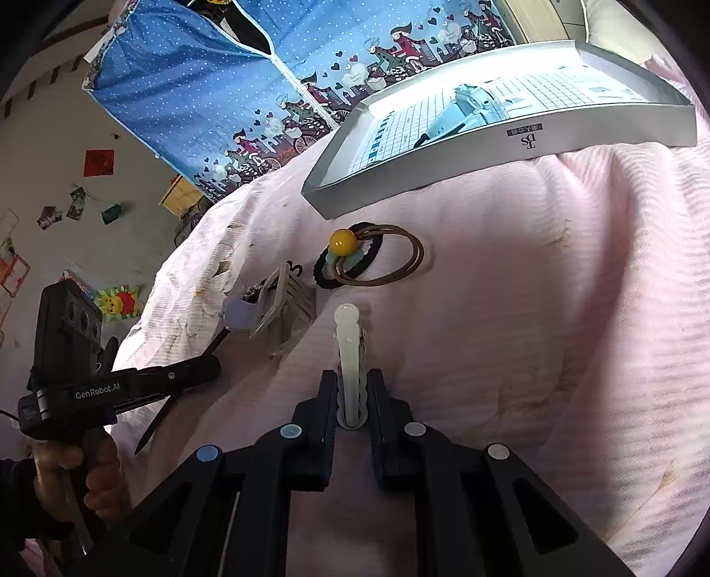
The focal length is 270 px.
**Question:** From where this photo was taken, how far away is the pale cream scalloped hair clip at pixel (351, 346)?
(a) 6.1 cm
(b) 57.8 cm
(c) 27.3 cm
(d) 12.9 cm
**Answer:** (d)

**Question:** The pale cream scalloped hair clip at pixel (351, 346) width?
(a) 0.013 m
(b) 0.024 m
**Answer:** (a)

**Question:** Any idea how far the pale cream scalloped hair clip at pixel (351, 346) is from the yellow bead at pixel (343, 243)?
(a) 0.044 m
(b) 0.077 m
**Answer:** (b)

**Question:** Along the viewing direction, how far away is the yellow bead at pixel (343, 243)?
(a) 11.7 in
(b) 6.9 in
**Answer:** (b)

